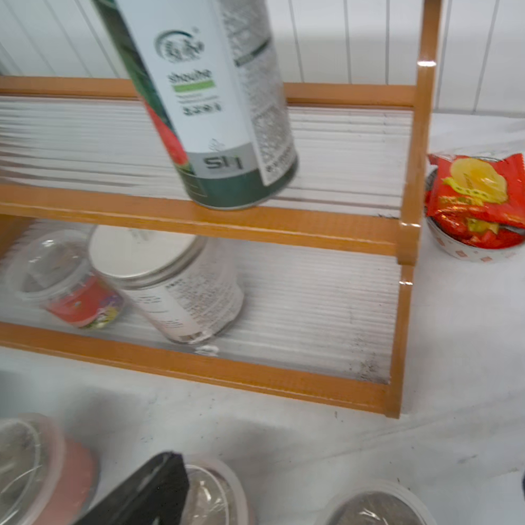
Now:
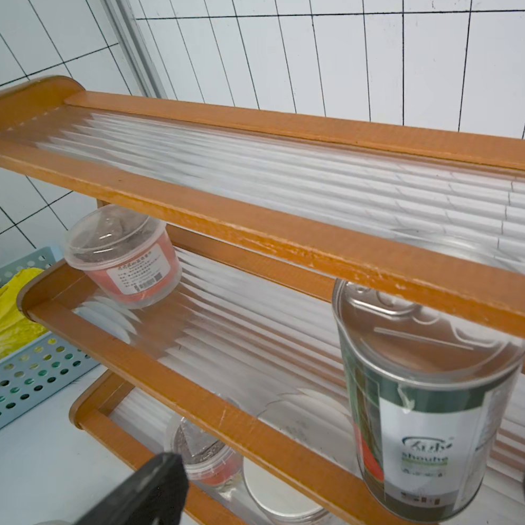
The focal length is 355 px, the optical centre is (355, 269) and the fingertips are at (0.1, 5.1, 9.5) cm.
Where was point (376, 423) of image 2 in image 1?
[144, 69]
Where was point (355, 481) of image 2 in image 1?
[185, 201]
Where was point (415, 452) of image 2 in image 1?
[177, 68]
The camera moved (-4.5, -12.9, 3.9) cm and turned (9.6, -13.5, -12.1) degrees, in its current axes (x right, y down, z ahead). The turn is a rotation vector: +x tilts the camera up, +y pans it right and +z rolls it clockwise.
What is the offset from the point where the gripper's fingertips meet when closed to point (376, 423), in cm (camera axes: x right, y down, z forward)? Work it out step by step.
In image 1: (144, 69)
Lens distortion: small, but non-square pixels can throw off triangulation
Depth ≈ 14.3 cm
Right of the camera ≈ 0.9 cm
Down from the camera ≈ 5.8 cm
From the fingertips = (right, down, depth) - fingertips = (0.9, 5.8, 14.3) - (0.1, 5.1, 9.5) = (0.8, 0.7, 4.8) cm
If I closed now, would that point be between the fingertips? no
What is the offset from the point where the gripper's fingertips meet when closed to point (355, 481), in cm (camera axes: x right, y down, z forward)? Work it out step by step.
In image 1: (185, 201)
Lens distortion: small, but non-square pixels can throw off triangulation
Depth ≈ 20.5 cm
Right of the camera ≈ 0.0 cm
Down from the camera ≈ 11.4 cm
From the fingertips = (right, down, depth) - fingertips = (0.0, 11.4, 20.5) - (0.1, 5.1, 9.5) = (-0.1, 6.3, 11.0) cm
If I closed now, would that point be between the fingertips? no
